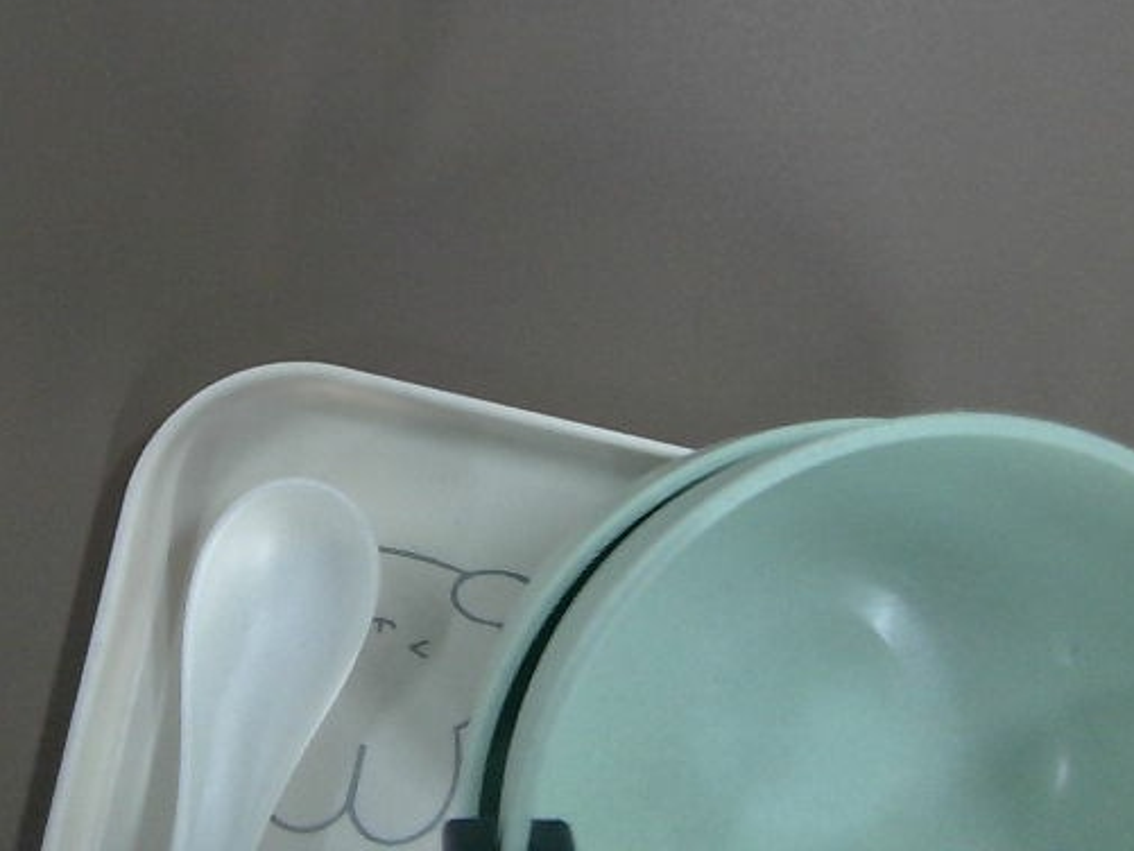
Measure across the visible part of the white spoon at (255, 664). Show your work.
Actual span: about 3.2 cm
Edges: (184, 661), (349, 670)
Span in the image = sqrt((349 - 184)^2 + (670 - 661)^2) = 165 px
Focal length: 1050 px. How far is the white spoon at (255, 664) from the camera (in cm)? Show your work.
Distance = focal length * actual span / span in the image = 1050 * 3.2 / 165 = 20.4 cm
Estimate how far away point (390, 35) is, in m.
0.222
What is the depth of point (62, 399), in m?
0.216
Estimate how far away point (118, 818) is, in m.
0.217
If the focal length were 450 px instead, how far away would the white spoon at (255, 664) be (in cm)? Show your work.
Distance = focal length * actual span / span in the image = 450 * 3.2 / 165 = 8.7 cm
